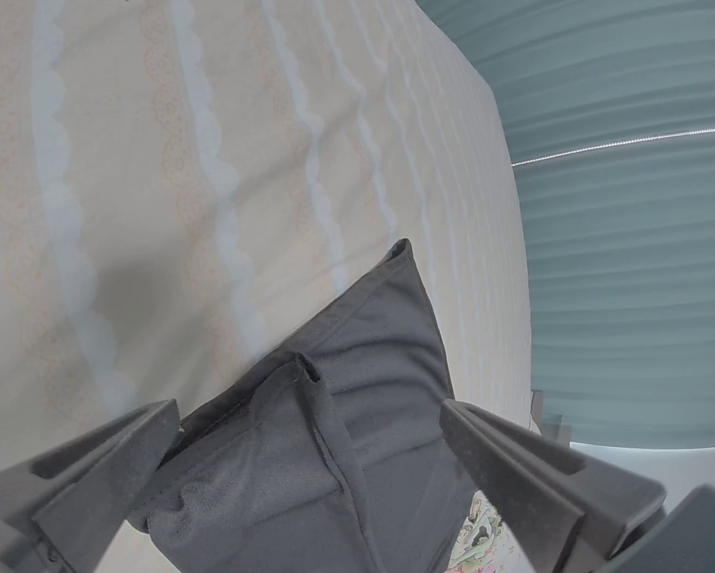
depth of the spot at (154, 360): 0.105 m
the spot at (480, 57) depth estimate: 1.177 m
depth at the spot at (236, 455): 0.126 m
nearest to cam (the spot at (551, 272)|the spot at (340, 64)): the spot at (340, 64)
estimated 3D distance, the spot at (529, 193) to the spot at (340, 64): 1.419 m
the spot at (424, 58) depth estimate: 0.407 m
the spot at (529, 193) range from camera: 1.306 m
